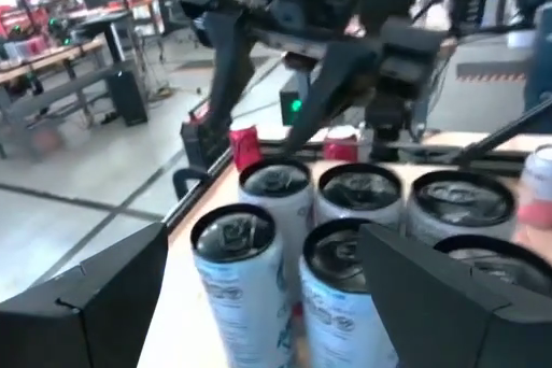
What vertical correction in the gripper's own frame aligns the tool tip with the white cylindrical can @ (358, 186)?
It's 27 mm down.
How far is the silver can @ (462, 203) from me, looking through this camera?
Its depth is about 197 mm.
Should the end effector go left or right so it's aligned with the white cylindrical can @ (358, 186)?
Looks like right.
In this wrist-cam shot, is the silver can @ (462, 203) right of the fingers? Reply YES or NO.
YES
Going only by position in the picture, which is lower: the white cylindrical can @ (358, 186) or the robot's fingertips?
The robot's fingertips are lower in the picture.
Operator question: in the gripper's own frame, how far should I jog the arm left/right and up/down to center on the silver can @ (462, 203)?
Shift 119 mm right and 25 mm down.
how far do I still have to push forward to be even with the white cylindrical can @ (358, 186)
The white cylindrical can @ (358, 186): 117 mm.
